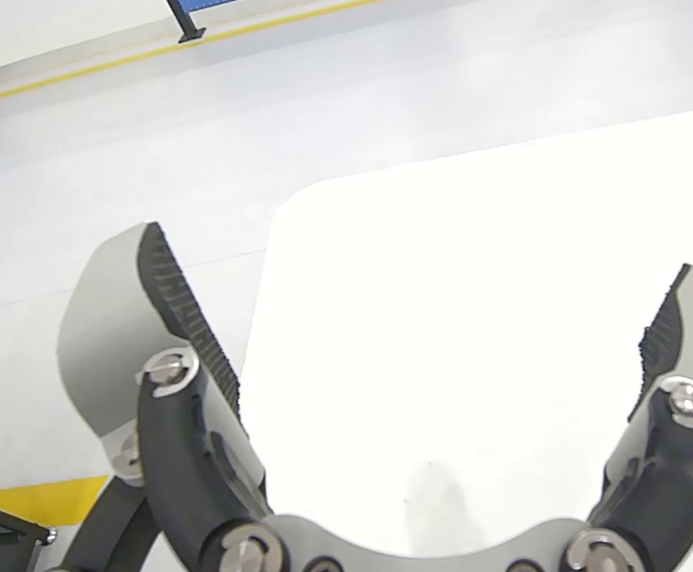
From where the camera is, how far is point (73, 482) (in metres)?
1.247

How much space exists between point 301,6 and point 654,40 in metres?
1.882

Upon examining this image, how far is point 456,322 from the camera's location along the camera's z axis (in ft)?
0.987

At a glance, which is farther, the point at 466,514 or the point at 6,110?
the point at 6,110

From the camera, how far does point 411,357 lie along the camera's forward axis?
0.293 meters

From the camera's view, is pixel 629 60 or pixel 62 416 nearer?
pixel 62 416

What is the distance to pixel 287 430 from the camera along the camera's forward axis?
0.938 feet

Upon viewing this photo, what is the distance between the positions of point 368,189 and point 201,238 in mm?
1356

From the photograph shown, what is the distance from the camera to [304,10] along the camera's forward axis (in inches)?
103.59

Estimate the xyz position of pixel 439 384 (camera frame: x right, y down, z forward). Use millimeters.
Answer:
(54, 57, 277)

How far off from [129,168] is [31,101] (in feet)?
4.003

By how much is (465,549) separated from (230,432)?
0.173m

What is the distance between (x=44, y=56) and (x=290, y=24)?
4.935ft

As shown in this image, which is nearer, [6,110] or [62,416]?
[62,416]

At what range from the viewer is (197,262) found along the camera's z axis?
1595 millimetres

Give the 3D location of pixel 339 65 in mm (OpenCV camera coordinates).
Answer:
(-35, -1001, 2144)

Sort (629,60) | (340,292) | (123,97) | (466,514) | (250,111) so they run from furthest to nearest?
(123,97) > (250,111) > (629,60) > (340,292) > (466,514)

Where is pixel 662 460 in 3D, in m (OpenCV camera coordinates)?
(0.051, 0.029, 0.072)

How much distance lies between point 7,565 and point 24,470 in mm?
325

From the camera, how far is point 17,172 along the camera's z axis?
90.25 inches

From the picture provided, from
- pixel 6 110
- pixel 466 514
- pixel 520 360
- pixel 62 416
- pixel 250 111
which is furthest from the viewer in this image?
pixel 6 110

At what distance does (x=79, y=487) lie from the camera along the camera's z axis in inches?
48.68

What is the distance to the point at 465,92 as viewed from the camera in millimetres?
1769
